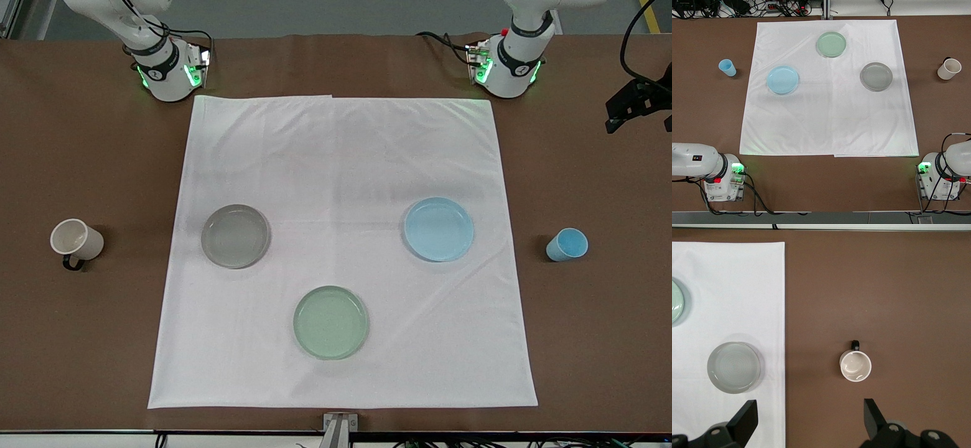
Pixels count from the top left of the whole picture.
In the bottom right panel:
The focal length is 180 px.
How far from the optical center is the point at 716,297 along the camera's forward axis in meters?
0.63

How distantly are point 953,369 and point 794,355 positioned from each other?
22.28 inches

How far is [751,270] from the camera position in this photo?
62.9 cm

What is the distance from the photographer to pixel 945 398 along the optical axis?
0.64 meters

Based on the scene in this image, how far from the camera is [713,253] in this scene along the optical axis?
0.63 m

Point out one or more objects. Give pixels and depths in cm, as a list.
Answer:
- gray plate (733, 367): 63.8 cm
- white mug (855, 366): 63.5 cm

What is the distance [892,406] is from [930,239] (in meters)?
0.60

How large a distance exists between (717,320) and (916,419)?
795mm

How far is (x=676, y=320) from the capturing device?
637 mm

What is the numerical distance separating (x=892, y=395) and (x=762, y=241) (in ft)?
2.33

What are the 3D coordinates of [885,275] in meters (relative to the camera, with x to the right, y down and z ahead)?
(0.217, -0.213, 0.626)

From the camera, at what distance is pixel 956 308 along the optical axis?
24.71 inches

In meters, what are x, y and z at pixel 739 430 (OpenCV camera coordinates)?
(-0.054, 0.062, 0.117)

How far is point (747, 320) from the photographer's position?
2.084 feet

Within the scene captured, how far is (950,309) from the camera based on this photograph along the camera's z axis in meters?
0.63
